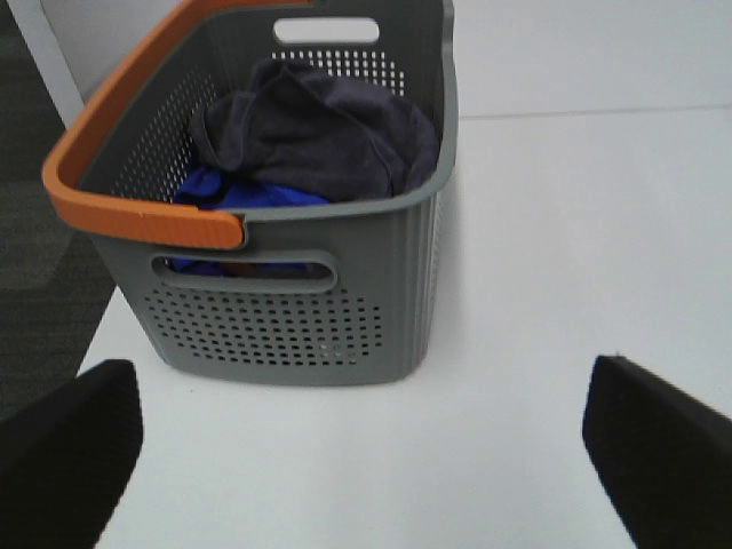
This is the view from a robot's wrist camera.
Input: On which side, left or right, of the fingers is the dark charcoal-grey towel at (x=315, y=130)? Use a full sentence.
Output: Compared with the jaws, the dark charcoal-grey towel at (x=315, y=130) is off to the left.
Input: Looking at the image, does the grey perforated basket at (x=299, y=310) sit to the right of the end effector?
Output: Nope
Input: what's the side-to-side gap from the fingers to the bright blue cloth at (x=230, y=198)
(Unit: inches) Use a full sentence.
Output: Centering the tool tip on the bright blue cloth at (x=230, y=198) calls for a sideways translation of 5 in left.
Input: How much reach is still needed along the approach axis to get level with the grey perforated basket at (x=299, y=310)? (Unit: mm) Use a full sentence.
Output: Looking down the gripper's axis, the fingertips are behind the grey perforated basket at (x=299, y=310) by 241 mm.
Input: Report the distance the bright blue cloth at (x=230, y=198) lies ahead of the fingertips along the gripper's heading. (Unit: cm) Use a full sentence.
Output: The fingertips would come level with the bright blue cloth at (x=230, y=198) after a forward move of 42 cm.
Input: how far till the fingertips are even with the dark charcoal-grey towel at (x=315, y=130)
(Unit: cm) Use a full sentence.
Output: The forward distance from the fingertips along the tool axis to the dark charcoal-grey towel at (x=315, y=130) is 43 cm.
